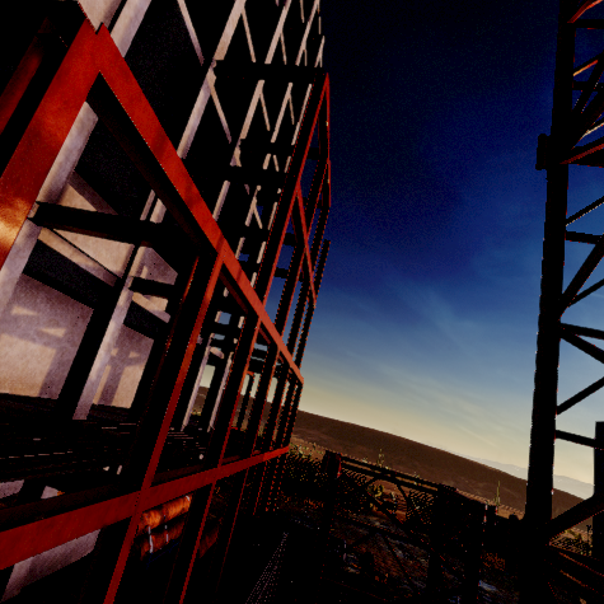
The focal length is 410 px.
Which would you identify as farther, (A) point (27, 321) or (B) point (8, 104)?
(A) point (27, 321)

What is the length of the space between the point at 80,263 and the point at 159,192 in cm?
550

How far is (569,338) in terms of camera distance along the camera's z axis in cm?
465

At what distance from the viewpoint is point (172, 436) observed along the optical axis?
11.8m

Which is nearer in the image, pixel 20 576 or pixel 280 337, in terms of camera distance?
pixel 20 576

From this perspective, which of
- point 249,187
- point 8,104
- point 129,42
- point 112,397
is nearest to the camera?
point 8,104

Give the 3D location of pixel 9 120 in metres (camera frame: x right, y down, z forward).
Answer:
(-2.19, -1.36, 2.79)

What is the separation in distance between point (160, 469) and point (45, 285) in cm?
894

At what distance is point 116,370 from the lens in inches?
741

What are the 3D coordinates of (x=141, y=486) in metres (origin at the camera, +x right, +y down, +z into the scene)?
(-2.27, 2.57, 5.64)

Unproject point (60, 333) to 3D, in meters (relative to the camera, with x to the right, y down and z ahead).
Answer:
(-9.06, 1.17, 14.49)

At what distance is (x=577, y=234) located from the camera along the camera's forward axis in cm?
553

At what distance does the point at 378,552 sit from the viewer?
2338cm

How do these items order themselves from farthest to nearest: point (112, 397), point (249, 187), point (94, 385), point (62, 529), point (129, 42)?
point (249, 187)
point (112, 397)
point (94, 385)
point (129, 42)
point (62, 529)

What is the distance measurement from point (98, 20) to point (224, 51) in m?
6.63

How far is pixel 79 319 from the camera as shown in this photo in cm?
1539

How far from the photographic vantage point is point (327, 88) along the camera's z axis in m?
13.2

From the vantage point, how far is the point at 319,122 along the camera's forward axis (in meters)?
14.9

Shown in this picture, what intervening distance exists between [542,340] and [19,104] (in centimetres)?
582

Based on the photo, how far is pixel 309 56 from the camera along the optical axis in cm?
2824

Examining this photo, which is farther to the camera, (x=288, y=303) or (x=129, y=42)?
(x=288, y=303)

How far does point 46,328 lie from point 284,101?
55.8ft

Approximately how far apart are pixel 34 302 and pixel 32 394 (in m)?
3.44
